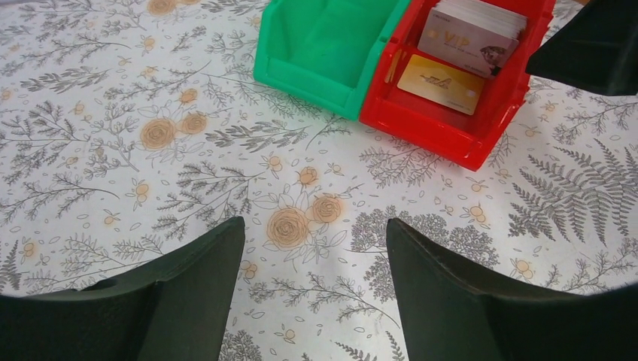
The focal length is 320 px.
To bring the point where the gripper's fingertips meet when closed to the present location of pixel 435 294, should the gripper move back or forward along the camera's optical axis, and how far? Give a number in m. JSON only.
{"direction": "back", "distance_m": 0.060}

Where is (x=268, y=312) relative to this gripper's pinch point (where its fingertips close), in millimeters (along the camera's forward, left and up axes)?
(132, 44, -93)

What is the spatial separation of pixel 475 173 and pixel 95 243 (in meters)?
0.38

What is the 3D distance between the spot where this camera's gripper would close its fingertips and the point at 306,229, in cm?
16.0

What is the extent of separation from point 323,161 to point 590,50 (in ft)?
0.72

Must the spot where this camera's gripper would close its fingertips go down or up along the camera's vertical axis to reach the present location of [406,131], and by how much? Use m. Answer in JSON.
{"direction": "up", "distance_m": 0.067}

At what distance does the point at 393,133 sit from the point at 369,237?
0.10 m

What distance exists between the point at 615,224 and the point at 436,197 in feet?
0.53

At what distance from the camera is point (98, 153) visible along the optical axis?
0.35 metres

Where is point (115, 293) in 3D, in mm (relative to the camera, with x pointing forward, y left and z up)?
(65, 41, -22)

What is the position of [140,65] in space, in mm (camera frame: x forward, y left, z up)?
(393, 221, 146)

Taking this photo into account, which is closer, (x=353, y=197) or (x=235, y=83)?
(x=353, y=197)

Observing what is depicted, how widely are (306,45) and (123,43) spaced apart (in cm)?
23.6

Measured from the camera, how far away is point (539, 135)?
1.090 feet

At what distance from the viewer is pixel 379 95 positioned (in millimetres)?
299

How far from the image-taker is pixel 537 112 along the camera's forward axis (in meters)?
0.34

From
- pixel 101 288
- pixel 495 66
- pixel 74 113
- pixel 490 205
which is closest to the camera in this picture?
pixel 101 288

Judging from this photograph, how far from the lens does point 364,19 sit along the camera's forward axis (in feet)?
1.31

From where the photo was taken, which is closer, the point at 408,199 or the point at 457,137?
the point at 457,137

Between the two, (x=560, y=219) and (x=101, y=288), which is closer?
(x=101, y=288)

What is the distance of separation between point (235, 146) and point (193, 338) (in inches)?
10.73

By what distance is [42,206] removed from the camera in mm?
330

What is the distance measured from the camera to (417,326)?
10.7cm

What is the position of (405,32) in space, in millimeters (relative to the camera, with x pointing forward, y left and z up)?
(289, -76, 136)

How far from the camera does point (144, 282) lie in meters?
0.08

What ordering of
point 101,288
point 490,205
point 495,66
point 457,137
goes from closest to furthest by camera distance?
1. point 101,288
2. point 457,137
3. point 490,205
4. point 495,66

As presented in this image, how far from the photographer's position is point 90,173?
0.34 metres
